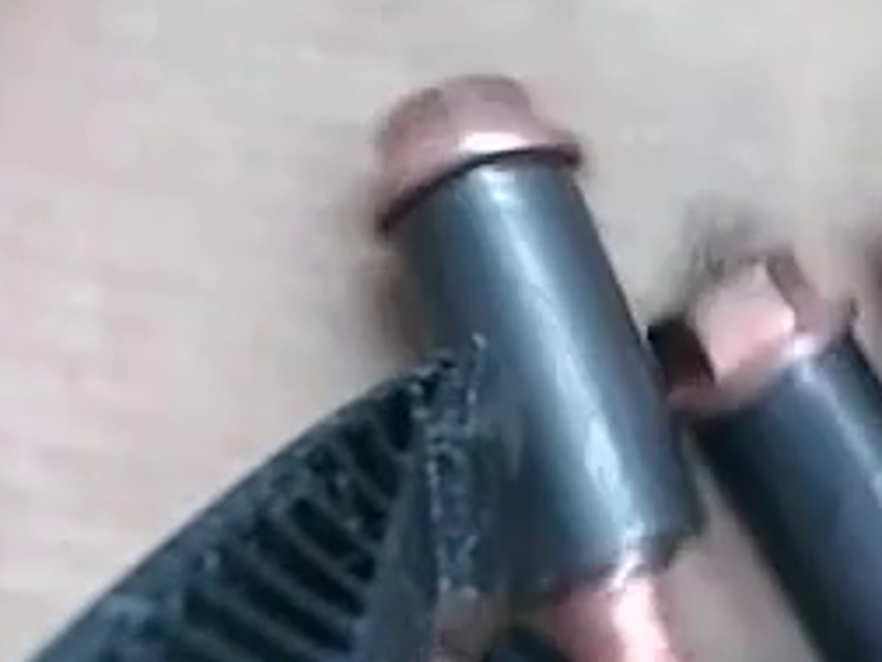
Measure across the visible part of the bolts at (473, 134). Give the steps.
True span ≈ 1.6 cm
Endpoints: (380, 167), (538, 112)
Apparent span = sqrt((538 - 380)^2 + (167 - 112)^2) = 167 px
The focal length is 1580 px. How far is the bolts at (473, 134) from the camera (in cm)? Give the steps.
Distance from the camera = focal length * true span / apparent span = 1580 * 1.6 / 167 = 15.1 cm
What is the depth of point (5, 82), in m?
0.169
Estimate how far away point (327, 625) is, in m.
0.099
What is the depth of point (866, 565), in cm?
15.4
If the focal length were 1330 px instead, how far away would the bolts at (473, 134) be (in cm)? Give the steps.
Distance from the camera = focal length * true span / apparent span = 1330 * 1.6 / 167 = 12.7 cm
